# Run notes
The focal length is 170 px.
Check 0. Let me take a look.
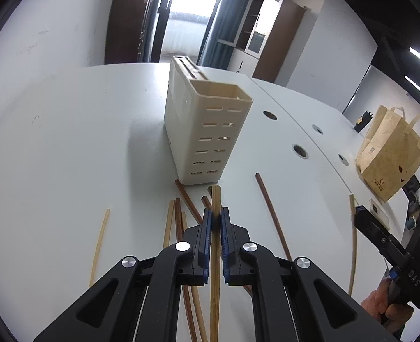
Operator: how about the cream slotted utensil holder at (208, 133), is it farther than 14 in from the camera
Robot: No.
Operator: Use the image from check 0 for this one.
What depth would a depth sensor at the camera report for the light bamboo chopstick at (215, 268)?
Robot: 4.1 in.
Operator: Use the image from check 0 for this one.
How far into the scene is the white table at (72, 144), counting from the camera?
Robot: 9.4 in.
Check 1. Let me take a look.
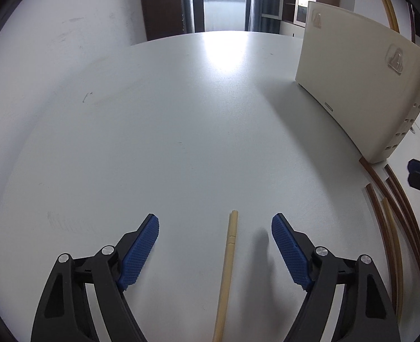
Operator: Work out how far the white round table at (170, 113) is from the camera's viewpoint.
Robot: 7.8 in.
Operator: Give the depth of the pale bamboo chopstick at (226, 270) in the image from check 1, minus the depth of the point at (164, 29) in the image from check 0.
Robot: -73.7 in.
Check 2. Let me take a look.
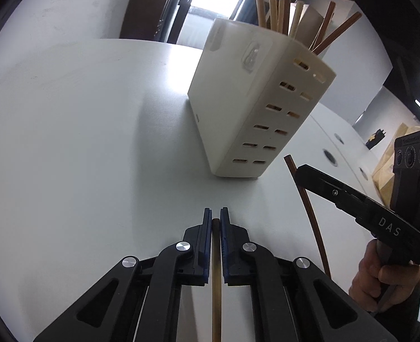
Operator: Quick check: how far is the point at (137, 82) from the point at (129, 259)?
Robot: 12.7 in.
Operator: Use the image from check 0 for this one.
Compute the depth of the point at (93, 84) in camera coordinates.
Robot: 15.6 in.
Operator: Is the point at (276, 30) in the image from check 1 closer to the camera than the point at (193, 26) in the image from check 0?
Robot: Yes.
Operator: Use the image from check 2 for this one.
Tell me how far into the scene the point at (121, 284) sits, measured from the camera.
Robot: 2.0 in.
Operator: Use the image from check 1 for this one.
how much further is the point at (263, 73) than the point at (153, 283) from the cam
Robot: 6.7 in.
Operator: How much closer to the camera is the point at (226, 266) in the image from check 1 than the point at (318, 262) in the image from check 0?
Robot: 4.0 in.
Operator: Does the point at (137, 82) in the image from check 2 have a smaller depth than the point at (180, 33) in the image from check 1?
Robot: Yes.
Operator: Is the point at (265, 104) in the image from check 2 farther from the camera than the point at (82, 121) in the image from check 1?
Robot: No.
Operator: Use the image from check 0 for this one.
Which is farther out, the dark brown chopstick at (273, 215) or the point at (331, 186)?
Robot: The point at (331, 186).
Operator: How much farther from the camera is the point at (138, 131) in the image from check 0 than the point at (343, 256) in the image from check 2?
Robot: 4.8 in.
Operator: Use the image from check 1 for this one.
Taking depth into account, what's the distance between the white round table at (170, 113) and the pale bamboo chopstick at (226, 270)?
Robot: 7.0 in.
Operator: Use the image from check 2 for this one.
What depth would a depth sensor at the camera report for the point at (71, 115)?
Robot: 6.9 in.
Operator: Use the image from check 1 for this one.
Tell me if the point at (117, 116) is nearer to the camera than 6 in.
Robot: No.
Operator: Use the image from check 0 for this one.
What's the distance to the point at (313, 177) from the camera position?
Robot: 13.6 in.
